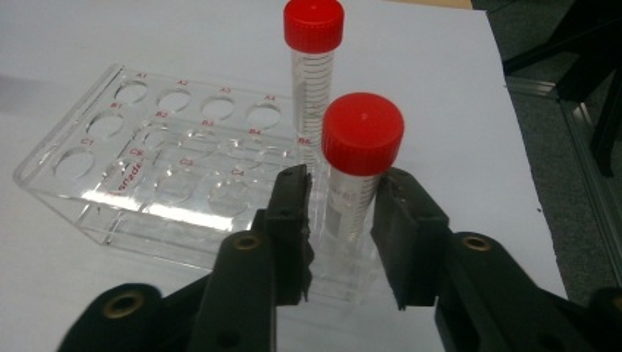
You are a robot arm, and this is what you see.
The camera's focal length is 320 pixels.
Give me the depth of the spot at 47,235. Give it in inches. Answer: 8 inches
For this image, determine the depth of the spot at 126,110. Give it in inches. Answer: 6 inches
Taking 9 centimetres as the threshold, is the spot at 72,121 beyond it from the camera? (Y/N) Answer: Y
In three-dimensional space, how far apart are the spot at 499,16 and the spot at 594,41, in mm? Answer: 571 millimetres
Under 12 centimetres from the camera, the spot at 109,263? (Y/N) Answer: N
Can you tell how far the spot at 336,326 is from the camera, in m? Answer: 0.17 metres
